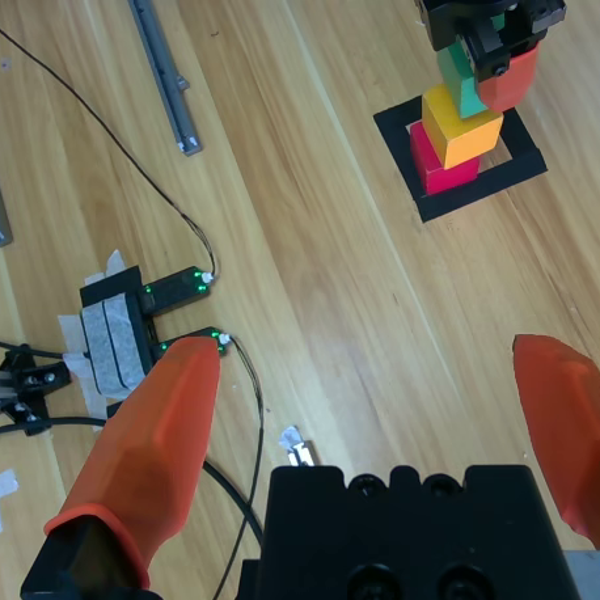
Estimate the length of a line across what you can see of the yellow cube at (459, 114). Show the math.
True span: about 5.0 cm
Opposite edges: (444, 84), (479, 153)
Span in pixels = sqrt((479 - 444)^2 + (153 - 84)^2) = 77 px
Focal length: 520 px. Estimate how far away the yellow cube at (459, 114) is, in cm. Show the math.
Distance from the camera = focal length * true span / span in pixels = 520 * 5.0 / 77 = 33.8 cm
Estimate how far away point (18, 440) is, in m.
0.42
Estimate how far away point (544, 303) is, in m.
0.38
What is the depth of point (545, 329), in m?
0.37
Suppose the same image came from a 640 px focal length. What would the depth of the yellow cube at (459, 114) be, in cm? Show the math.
Distance from the camera = focal length * true span / span in pixels = 640 * 5.0 / 77 = 41.6 cm
